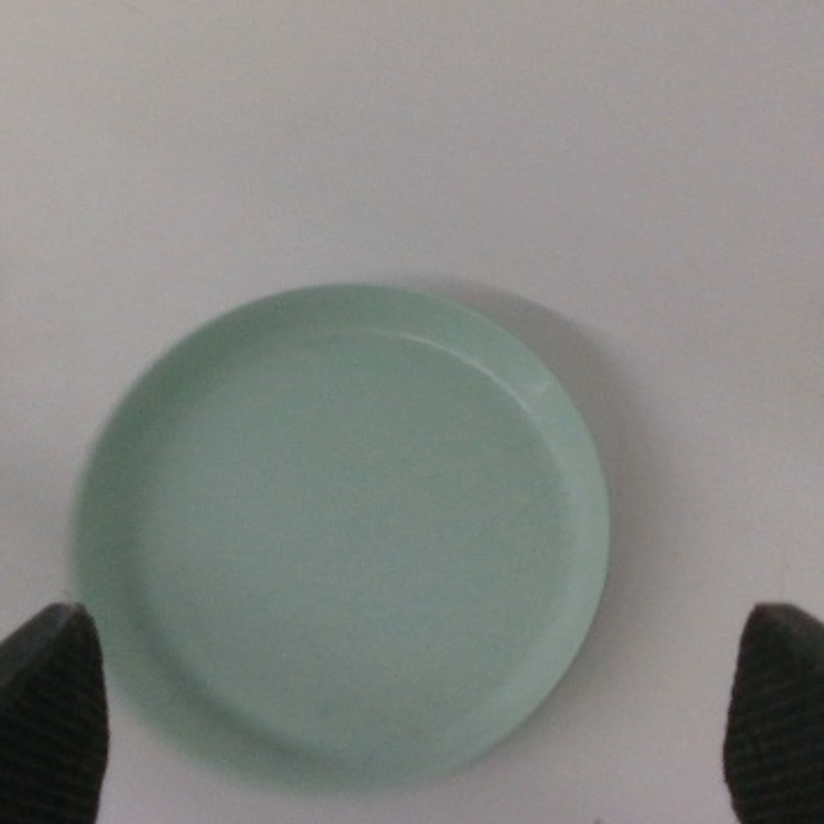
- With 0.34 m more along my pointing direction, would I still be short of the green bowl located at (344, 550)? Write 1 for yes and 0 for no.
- 0
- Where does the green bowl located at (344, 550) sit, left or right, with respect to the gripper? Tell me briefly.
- Easy: left.
